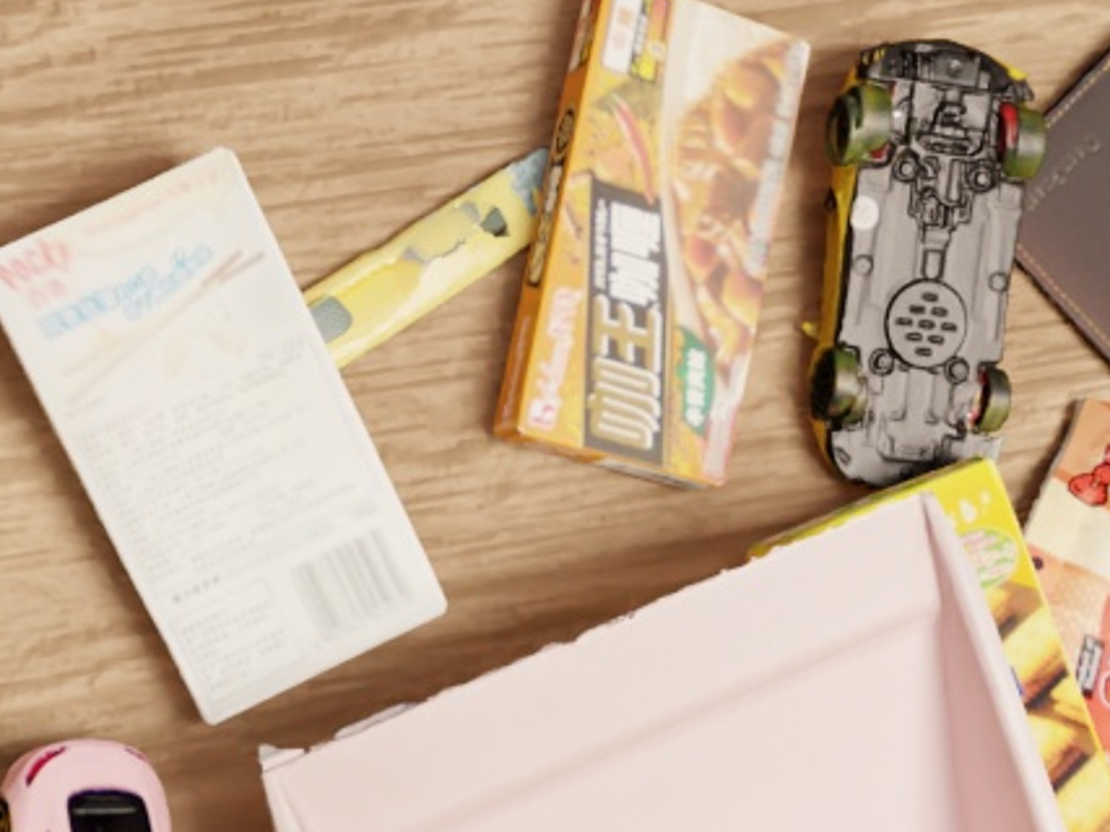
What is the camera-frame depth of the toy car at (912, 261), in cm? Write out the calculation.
Edges: (941, 38), (912, 479)
Real size across the line of sight ~ 14.9 cm
Apparent size = sqrt((941 - 912)**2 + (479 - 38)**2) = 442 px
Focal length ~ 2390 px
Distance from the camera = focal length * real size / apparent size = 2390 * 14.9 / 442 = 80.6 cm
